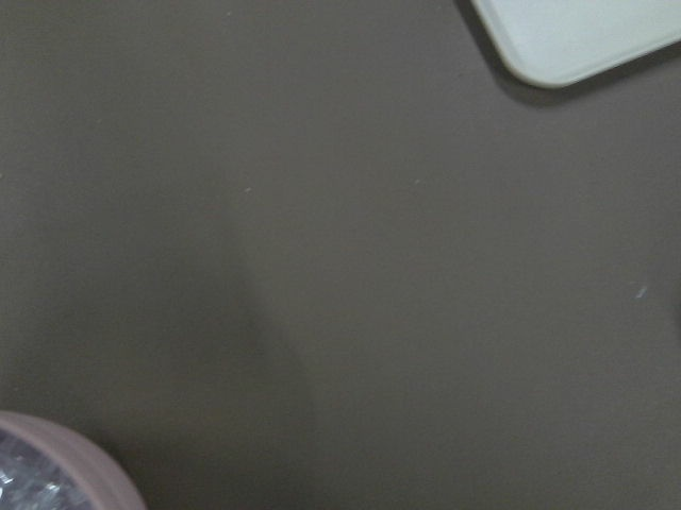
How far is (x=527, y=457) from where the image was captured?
0.30m

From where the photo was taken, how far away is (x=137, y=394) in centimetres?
32.0

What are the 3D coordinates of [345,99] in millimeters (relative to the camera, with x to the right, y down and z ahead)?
(3, -107, 334)

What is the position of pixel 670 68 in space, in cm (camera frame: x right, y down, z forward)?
(21.6, -12.4, 32.2)

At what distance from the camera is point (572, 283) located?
30.8cm

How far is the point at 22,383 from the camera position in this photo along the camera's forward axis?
0.33 meters

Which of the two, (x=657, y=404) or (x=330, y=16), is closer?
(x=657, y=404)

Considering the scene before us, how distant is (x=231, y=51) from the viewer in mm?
345

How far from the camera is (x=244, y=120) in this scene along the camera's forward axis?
1.107ft

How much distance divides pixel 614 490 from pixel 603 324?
0.320ft

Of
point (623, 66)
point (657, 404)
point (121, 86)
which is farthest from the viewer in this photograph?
point (121, 86)

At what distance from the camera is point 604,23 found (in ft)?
1.07

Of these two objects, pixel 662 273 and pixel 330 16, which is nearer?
pixel 662 273

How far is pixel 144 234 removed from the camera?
0.33 m

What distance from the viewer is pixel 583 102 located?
1.058ft

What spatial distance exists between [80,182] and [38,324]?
0.10 metres

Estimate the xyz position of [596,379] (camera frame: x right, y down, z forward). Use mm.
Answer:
(155, 74, 300)

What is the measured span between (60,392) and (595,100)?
39.9 centimetres

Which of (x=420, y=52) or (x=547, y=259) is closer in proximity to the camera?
(x=547, y=259)

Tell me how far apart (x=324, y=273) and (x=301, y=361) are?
0.190 ft

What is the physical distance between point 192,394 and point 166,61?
0.754 feet

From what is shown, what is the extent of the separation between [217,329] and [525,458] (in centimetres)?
20.6

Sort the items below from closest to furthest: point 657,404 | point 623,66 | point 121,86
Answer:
1. point 657,404
2. point 623,66
3. point 121,86
